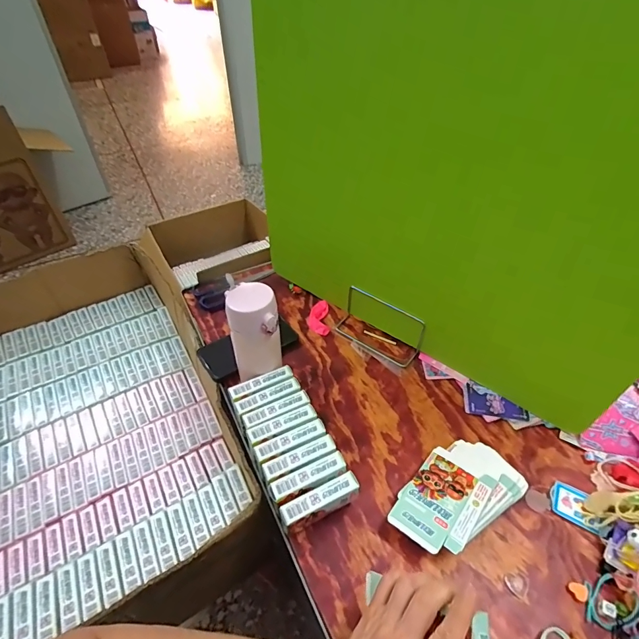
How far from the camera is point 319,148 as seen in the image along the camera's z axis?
2.254 ft

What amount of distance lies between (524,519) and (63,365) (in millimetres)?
878

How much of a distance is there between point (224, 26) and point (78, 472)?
2.238 meters

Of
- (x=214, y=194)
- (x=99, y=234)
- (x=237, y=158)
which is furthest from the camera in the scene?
(x=237, y=158)

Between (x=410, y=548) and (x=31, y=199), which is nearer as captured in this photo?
(x=410, y=548)

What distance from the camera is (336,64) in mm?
603

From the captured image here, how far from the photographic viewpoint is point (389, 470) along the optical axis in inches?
20.90

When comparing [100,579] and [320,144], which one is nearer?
[100,579]

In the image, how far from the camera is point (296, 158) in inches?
26.79

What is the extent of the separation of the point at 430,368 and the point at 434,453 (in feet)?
0.519

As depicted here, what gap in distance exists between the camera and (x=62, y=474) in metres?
0.665

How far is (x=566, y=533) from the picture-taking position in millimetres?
475

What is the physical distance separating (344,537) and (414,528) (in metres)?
0.086

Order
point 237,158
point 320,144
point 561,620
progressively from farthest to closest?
point 237,158
point 320,144
point 561,620

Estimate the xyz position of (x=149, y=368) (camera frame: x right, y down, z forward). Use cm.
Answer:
(-36.0, 10.4, 81.3)

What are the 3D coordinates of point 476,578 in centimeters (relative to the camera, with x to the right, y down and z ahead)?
(18.0, 29.7, 44.0)

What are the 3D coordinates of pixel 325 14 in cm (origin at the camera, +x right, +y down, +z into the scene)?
(0.8, -43.3, 54.6)

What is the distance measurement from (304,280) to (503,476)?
52.1 cm

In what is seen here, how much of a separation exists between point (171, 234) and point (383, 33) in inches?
33.25

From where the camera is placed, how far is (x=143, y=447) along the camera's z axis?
0.691 metres

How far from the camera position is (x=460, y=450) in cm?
53.4

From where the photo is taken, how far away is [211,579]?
50.6 cm

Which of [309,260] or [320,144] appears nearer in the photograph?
[320,144]
